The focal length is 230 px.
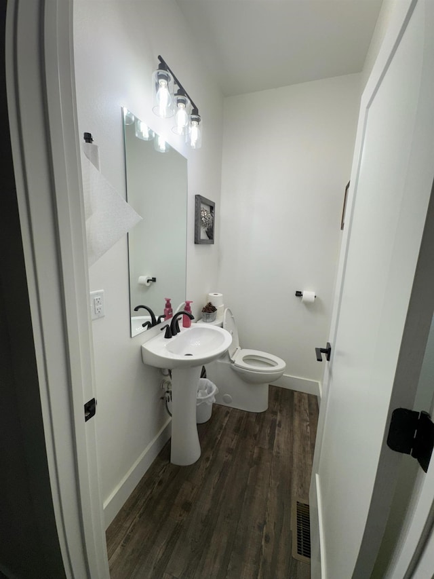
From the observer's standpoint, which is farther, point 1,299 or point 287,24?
point 287,24

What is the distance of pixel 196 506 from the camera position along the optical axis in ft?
4.19

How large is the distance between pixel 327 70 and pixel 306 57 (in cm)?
24

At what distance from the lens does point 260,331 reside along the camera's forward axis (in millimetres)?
2455

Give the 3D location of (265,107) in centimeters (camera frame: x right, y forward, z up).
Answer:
(45, 209, 167)

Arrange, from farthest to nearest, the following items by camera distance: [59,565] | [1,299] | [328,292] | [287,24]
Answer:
[328,292] → [287,24] → [59,565] → [1,299]

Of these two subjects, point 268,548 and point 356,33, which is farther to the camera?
point 356,33

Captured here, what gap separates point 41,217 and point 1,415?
0.53 m

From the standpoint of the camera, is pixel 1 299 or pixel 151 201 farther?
pixel 151 201

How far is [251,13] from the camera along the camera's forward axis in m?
1.41

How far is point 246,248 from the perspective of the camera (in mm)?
2367

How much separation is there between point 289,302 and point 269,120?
1.71 m

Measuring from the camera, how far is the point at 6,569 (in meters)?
0.81

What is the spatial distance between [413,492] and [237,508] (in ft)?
4.07

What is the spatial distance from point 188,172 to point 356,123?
1422 mm

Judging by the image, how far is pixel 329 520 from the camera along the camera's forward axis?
2.79ft

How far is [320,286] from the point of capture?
2.17 metres

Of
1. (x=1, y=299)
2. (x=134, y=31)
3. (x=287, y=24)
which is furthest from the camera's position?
(x=287, y=24)

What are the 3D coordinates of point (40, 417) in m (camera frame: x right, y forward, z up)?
(-0.41, 0.53, -0.30)

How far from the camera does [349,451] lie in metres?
0.67

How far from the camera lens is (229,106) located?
2207 millimetres

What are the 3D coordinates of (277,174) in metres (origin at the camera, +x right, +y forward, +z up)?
(0.57, 2.15, 1.08)

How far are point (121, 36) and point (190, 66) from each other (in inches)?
30.5
